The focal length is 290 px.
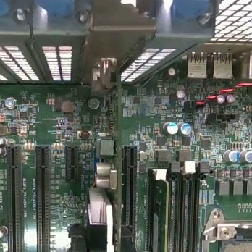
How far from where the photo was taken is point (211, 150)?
0.220 m

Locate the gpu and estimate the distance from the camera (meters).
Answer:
(100, 239), 0.122 meters

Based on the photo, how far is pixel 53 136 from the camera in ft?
0.648

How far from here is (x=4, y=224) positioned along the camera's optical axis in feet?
0.620

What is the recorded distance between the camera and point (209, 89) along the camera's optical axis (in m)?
0.217

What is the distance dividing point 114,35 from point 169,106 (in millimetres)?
121

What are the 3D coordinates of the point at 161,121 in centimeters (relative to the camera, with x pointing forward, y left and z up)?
(21.3, -2.5, 0.3)

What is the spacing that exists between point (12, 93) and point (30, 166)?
0.173 feet

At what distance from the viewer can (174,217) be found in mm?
212

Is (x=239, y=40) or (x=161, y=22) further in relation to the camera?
(x=239, y=40)

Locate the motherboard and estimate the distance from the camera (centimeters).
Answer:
(64,121), 19.9 centimeters

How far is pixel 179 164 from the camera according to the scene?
200 millimetres

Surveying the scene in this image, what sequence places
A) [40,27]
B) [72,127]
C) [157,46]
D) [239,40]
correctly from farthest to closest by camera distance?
[72,127]
[239,40]
[157,46]
[40,27]

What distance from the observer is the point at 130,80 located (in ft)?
0.632

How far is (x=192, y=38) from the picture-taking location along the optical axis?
105 mm

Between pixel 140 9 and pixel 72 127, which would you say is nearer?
pixel 140 9

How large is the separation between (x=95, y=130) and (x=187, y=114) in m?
0.068

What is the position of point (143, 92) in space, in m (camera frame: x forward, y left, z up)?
(0.211, -0.012, 0.024)

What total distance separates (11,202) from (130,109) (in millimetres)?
107
